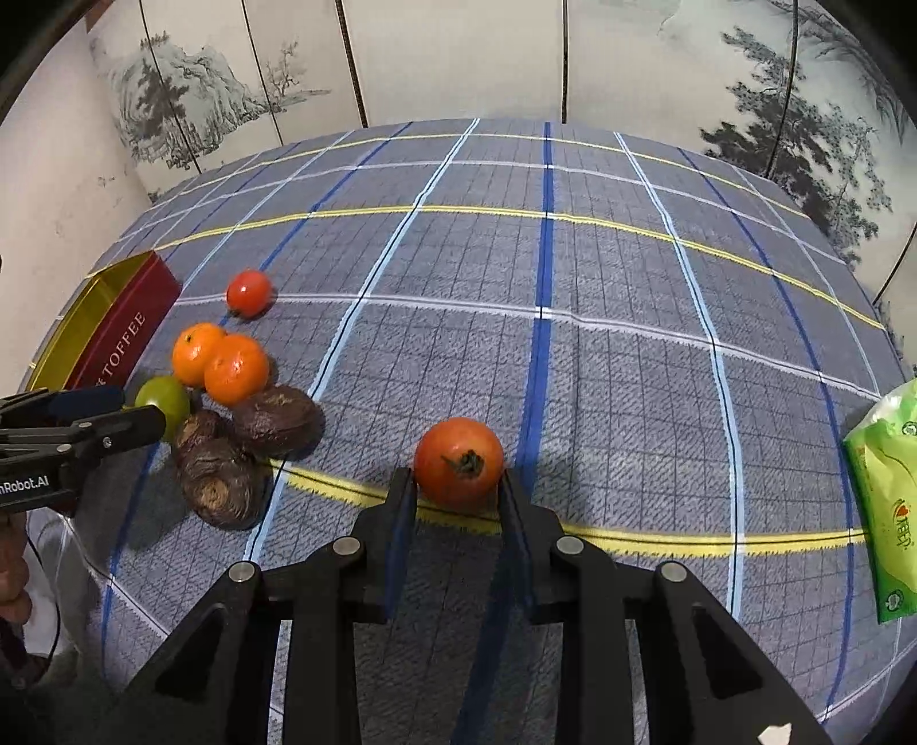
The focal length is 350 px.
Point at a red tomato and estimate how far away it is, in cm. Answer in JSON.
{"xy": [459, 456], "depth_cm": 10.7}
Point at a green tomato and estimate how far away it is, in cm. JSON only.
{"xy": [164, 391], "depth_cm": 13.9}
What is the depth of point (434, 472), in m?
0.11
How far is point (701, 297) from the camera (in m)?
0.18
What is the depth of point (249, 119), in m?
0.81
